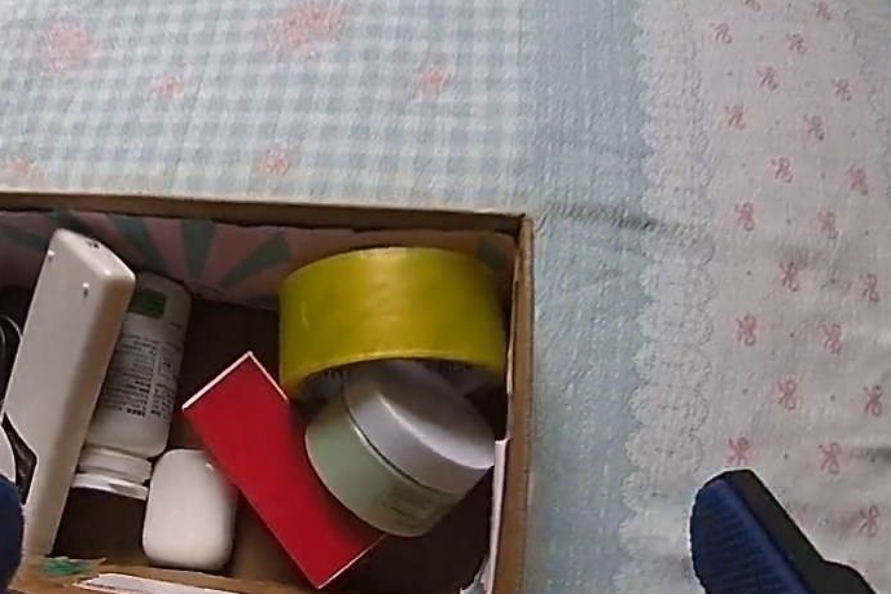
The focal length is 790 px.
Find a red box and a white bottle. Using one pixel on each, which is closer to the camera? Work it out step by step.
Red box: at (279, 470), depth ≈ 32.7 cm
White bottle: at (143, 372), depth ≈ 36.4 cm
Depths: 32.7 < 36.4
Answer: red box
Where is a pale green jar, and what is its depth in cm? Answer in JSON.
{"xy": [402, 435], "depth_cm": 29.1}
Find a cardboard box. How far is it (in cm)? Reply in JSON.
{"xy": [510, 404], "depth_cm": 27.4}
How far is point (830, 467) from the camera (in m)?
0.319
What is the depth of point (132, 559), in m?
0.351
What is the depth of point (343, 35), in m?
0.469
